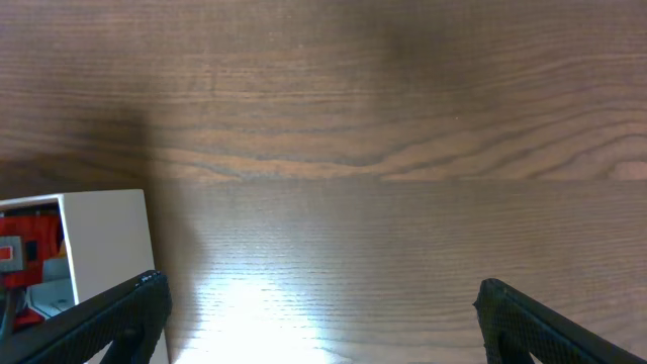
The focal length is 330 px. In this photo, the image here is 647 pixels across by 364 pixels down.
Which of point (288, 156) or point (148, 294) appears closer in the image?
point (148, 294)

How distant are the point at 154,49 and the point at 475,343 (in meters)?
0.438

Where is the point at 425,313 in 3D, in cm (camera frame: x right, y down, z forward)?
(10.3, 13.2, 32.3)

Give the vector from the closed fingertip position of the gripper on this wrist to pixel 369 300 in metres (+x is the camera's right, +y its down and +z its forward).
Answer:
(0.049, 0.084, 0.230)

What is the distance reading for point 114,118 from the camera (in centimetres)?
33.3

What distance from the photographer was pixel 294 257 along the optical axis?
327mm

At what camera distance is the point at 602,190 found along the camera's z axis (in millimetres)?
319

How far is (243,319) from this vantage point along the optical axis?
12.92 inches

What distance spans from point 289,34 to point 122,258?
0.255 metres

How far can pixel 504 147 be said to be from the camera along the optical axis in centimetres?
32.2

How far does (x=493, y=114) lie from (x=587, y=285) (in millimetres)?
191

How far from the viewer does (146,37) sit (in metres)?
0.333

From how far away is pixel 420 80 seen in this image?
1.067ft

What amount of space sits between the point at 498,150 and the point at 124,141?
1.234 feet

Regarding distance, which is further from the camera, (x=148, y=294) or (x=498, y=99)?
(x=498, y=99)

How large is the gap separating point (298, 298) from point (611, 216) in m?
0.318

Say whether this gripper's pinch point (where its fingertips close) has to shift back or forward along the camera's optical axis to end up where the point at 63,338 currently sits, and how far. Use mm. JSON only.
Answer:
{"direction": "back", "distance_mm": 32}

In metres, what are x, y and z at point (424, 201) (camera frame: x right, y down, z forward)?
(0.102, 0.021, 0.324)

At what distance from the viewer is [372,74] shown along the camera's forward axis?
0.327 metres

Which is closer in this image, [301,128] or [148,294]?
[148,294]

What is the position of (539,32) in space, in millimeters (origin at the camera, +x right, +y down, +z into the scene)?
(218, -147, 323)

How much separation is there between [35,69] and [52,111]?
47 millimetres

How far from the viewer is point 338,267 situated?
0.326m

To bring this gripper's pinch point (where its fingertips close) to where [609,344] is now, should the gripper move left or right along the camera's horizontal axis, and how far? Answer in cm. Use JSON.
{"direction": "right", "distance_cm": 5.3}

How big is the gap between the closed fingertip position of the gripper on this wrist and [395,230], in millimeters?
242
